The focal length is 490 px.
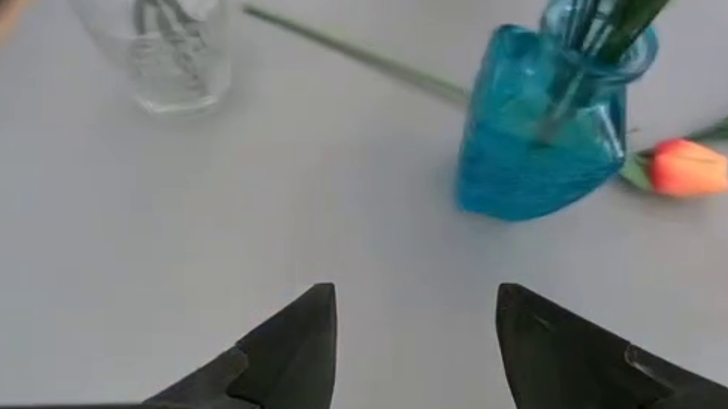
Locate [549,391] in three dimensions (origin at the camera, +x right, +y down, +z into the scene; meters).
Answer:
(0.031, 0.031, 0.079)

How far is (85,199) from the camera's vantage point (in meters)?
0.267

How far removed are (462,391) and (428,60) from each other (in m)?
0.218

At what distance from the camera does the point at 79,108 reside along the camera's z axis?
0.959 feet

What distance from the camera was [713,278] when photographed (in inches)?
11.35

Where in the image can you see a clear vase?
[153,26]

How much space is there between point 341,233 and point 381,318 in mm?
53

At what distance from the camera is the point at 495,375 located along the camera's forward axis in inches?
9.79

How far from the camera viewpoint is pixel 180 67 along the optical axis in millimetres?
260

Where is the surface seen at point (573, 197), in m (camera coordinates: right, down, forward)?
(0.101, -0.003, 0.231)

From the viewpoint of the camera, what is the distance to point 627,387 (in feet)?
0.198

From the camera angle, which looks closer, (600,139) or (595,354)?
(595,354)

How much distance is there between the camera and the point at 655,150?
30.1 centimetres

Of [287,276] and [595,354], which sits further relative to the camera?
[287,276]

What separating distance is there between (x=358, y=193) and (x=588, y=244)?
0.143 m

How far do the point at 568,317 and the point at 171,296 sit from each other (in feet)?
0.704

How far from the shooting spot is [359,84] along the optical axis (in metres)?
0.323

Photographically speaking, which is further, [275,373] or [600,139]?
[600,139]
